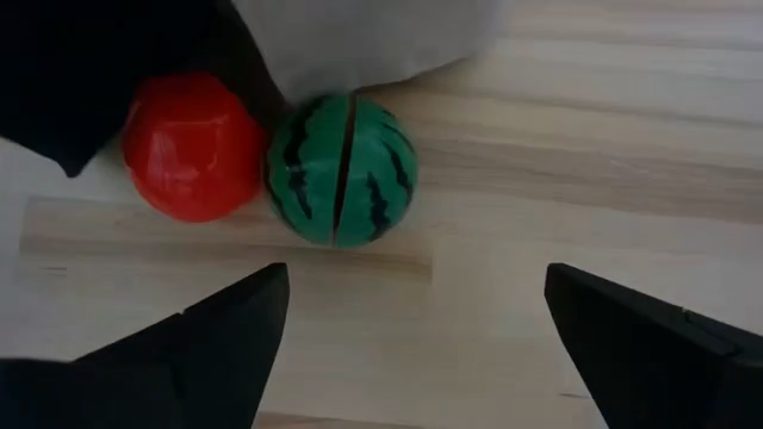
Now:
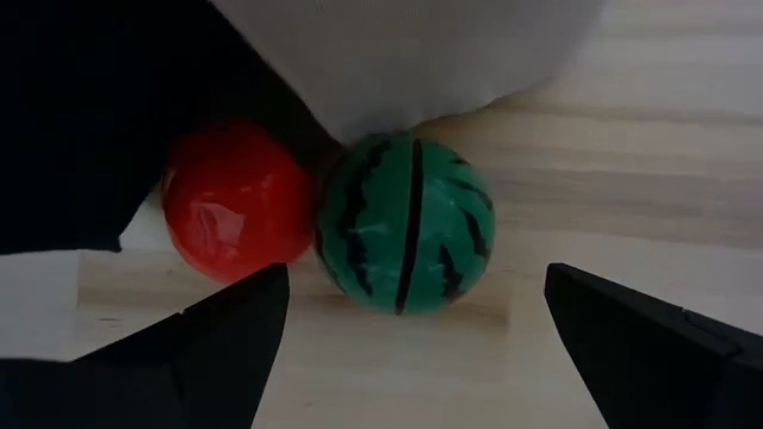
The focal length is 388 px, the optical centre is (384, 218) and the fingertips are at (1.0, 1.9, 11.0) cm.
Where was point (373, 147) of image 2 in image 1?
[316, 98]
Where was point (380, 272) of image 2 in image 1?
[319, 200]
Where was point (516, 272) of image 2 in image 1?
[440, 227]
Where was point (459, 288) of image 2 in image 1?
[385, 215]
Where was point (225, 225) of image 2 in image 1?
[183, 159]
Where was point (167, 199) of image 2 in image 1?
[130, 132]
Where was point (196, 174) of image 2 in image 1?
[158, 108]
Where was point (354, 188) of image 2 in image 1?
[299, 125]
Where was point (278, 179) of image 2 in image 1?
[232, 124]
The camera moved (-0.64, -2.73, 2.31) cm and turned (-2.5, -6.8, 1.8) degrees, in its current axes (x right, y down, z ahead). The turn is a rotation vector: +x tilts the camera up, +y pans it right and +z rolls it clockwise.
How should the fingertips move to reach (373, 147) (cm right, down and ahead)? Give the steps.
Same point in image 1: (316, 98)
Lens distortion: small
Corrected for the turn = (316, 98) rotated by (2.5, 6.8, -1.8) degrees = (358, 83)
Shift in y = 83 − 147 = -64 px
Pixels from centre = 83 − 218 = -135 px
Depth = (focal length × move down − pixels from centre × move ahead) ÷ shift = (388 × (-2.73) − (-135) × 2.31) ÷ (-64) = (-1059.24 − (-311.85)) ÷ (-64) = -747.39 ÷ (-64) = 11.7 cm
Right of the camera = (x − centre x) × depth ÷ focal length = (373 − 384) × 11.7 ÷ 388 = -0.3 cm
Down from the camera = (y − centre y) × depth ÷ focal length = (147 − 218) × 11.7 ÷ 388 = -2.1 cm
From the fingertips = (right, down, depth) − fingertips = (-0.3, -2.1, 11.7) − (1.0, 1.9, 11.0) = (-1.3, -4.0, 0.7) cm
Would the fingertips close on that exact spot? no
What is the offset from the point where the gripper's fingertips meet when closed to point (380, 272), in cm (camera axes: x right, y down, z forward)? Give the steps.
Same point in image 1: (319, 200)
Lens distortion: small
Corrected for the turn = (319, 200) rotated by (2.5, 6.8, -1.8) degrees = (365, 185)
Shift in y = 185 − 272 = -87 px
Pixels from centre = 185 − 218 = -33 px
Depth = (focal length × move down − pixels from centre × move ahead) ÷ shift = (388 × (-2.73) − (-33) × 2.31) ÷ (-87) = (-1059.24 − (-76.23)) ÷ (-87) = -983.01 ÷ (-87) = 11.3 cm
Right of the camera = (x − centre x) × depth ÷ focal length = (380 − 384) × 11.3 ÷ 388 = -0.1 cm
Down from the camera = (y − centre y) × depth ÷ focal length = (272 − 218) × 11.3 ÷ 388 = 1.6 cm
From the fingertips = (right, down, depth) − fingertips = (-0.1, 1.6, 11.3) − (1.0, 1.9, 11.0) = (-1.1, -0.3, 0.3) cm
Would the fingertips close on that exact spot? yes
